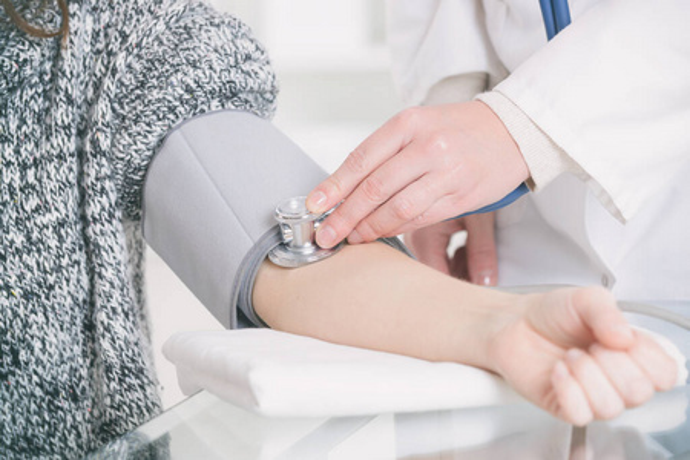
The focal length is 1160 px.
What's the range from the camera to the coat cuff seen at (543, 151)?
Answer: about 0.848 m
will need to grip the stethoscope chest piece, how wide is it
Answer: about 0.048 m
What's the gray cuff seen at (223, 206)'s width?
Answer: about 0.142 m
